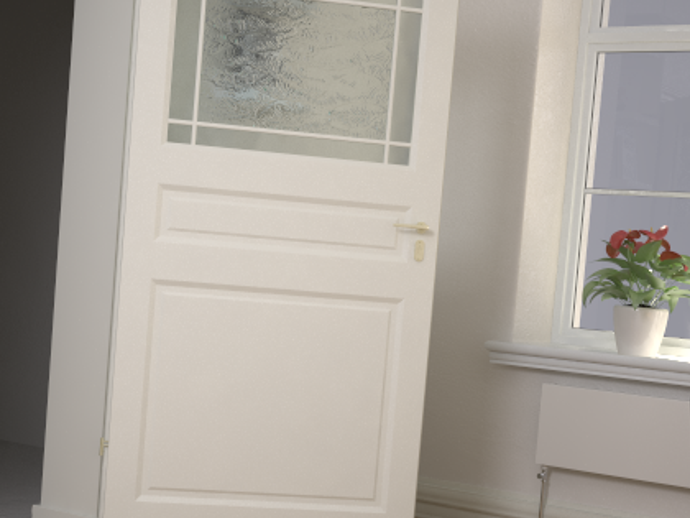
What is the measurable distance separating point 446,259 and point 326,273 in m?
1.41

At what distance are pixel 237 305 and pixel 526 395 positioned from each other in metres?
1.63

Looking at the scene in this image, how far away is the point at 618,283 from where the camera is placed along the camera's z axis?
19.2 feet

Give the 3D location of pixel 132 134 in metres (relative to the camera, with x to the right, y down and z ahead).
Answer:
(-0.70, -0.41, 4.86)

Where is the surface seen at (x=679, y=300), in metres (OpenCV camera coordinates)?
(1.41, 0.17, 6.12)

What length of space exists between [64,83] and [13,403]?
1716 millimetres

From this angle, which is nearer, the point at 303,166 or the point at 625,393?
the point at 303,166

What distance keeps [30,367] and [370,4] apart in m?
3.52

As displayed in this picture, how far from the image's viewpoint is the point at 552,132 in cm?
627

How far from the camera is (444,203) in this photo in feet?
20.8

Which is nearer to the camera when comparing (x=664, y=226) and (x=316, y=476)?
(x=316, y=476)

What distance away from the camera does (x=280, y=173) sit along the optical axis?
4.96 meters

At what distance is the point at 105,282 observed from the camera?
4.93 m

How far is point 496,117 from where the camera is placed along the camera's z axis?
620cm

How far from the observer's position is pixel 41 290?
769cm

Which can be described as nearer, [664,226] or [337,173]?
[337,173]

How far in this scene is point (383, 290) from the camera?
5.03 metres

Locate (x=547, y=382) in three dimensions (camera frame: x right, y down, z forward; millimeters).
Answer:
(839, 510, 5994)

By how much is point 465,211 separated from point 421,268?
4.12 feet

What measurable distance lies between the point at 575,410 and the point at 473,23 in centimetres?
171

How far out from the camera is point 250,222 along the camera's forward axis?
4.94m
